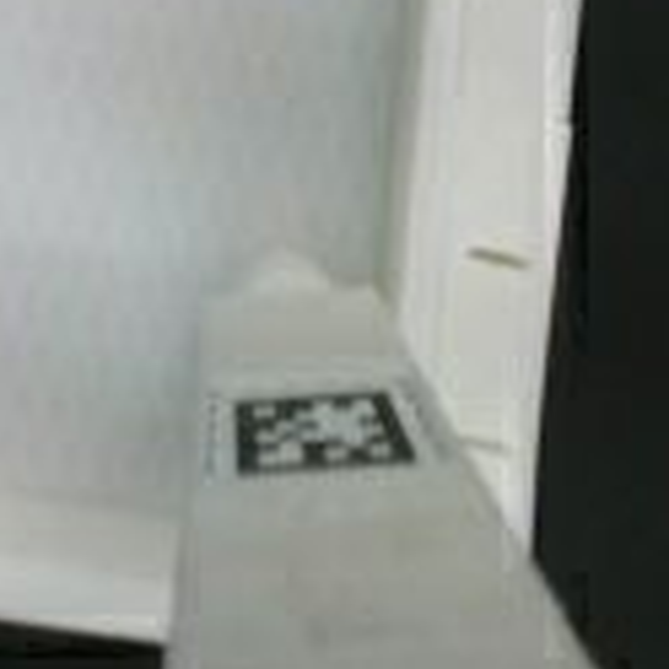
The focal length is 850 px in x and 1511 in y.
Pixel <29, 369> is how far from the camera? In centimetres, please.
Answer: The depth of pixel <29, 369> is 17.6 cm.
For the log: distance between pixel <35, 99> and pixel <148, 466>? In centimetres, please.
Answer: The estimated distance from pixel <148, 466> to pixel <35, 99> is 4.9 cm.
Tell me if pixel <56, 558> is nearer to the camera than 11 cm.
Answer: nope
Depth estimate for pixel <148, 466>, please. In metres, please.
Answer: Looking through the camera, pixel <148, 466> is about 0.181 m away.
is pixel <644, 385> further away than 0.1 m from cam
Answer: yep
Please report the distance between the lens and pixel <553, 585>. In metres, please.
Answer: Pixel <553, 585> appears at a camera distance of 0.195 m.
